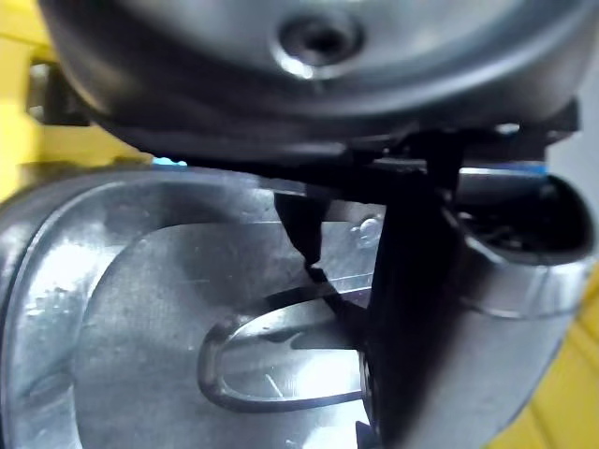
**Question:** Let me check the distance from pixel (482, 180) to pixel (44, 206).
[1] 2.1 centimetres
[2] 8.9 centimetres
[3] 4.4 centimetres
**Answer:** 2

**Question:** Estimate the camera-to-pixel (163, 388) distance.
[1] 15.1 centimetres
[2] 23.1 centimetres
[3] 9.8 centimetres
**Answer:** 3

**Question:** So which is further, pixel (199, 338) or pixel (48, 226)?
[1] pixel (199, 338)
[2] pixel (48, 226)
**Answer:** 1

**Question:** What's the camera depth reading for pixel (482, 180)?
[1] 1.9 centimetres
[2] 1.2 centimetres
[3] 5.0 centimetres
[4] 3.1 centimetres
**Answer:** 3

